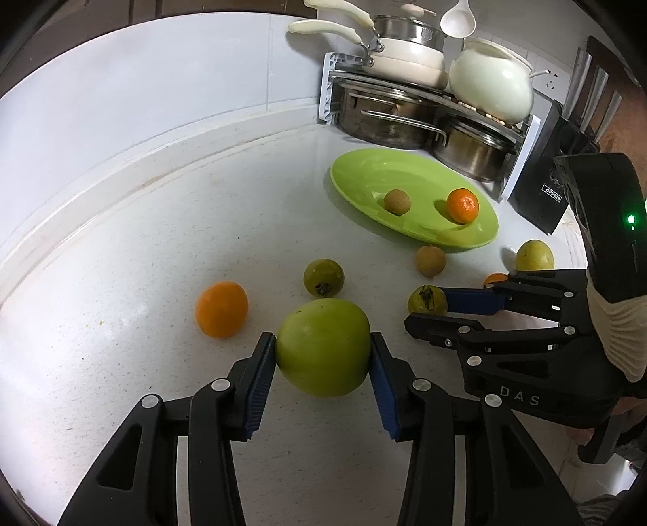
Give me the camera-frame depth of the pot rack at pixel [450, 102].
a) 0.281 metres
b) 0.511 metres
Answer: a)
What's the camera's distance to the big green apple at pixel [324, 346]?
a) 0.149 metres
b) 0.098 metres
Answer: b)
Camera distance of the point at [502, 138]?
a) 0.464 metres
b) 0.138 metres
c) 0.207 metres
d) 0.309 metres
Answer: d)
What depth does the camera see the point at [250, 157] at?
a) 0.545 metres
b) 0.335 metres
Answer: b)
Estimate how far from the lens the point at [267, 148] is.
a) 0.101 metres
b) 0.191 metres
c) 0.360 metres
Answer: c)
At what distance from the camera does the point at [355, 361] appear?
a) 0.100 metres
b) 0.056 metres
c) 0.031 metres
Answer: a)
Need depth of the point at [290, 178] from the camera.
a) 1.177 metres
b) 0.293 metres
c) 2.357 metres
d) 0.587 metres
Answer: b)
